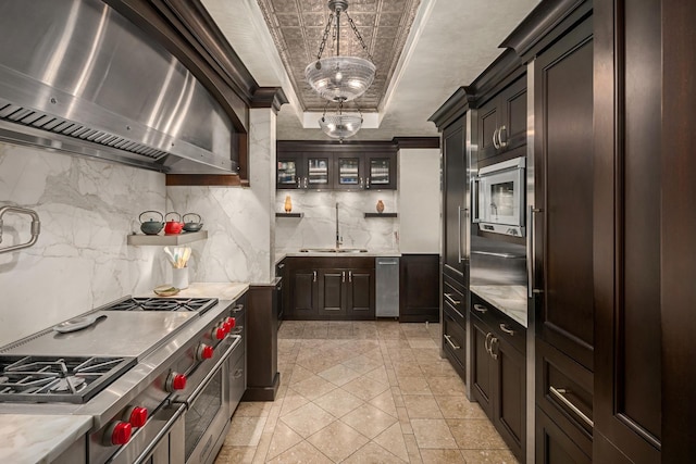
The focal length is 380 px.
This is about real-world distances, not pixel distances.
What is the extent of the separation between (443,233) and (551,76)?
2.24 metres

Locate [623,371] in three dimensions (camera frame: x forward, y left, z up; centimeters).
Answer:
(92, -67, -34)

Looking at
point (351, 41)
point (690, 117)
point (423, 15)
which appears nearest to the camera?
point (690, 117)

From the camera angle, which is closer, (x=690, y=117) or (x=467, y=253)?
(x=690, y=117)

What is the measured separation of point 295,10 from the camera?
250cm

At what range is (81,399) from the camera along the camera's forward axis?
1159 mm

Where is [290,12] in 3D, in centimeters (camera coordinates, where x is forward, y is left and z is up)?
(253, 38, 146)

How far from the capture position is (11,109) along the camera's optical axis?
1.13 metres

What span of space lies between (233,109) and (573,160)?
224cm

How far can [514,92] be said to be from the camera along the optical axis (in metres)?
2.40

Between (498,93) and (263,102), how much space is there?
183 cm

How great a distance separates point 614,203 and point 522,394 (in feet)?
5.29

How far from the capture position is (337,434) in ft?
8.64

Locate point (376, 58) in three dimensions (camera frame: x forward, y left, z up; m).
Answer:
(3.28, -0.25, 1.49)

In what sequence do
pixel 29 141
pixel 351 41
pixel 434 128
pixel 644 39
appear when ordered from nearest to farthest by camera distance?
pixel 644 39
pixel 29 141
pixel 351 41
pixel 434 128

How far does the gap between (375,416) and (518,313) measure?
4.45ft

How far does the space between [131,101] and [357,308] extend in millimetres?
4362

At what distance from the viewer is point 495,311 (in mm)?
2574

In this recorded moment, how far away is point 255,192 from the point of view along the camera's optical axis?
10.4 feet

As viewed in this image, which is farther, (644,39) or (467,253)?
(467,253)

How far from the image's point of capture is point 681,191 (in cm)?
73

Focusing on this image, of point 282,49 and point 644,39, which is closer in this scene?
point 644,39

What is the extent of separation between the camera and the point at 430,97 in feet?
11.3
